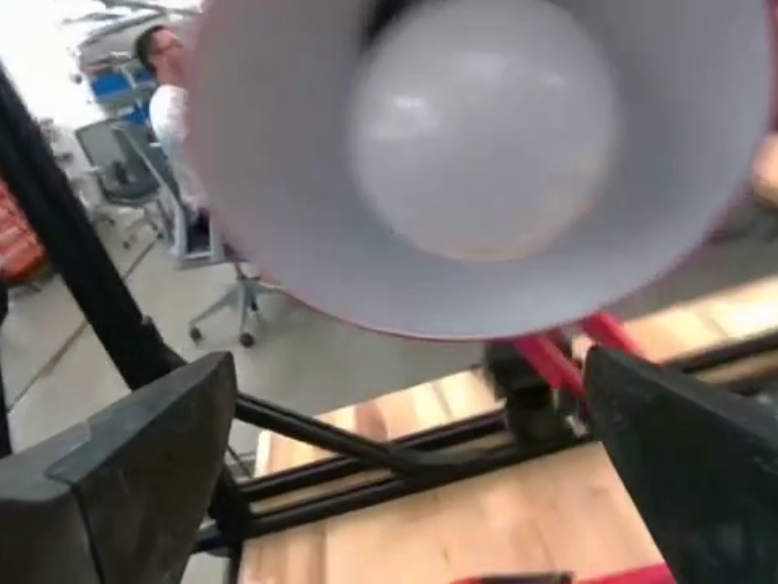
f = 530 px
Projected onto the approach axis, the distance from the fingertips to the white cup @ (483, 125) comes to 5.3 centimetres.
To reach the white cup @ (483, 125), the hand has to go right.
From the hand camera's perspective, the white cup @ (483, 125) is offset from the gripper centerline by 4.8 centimetres up.
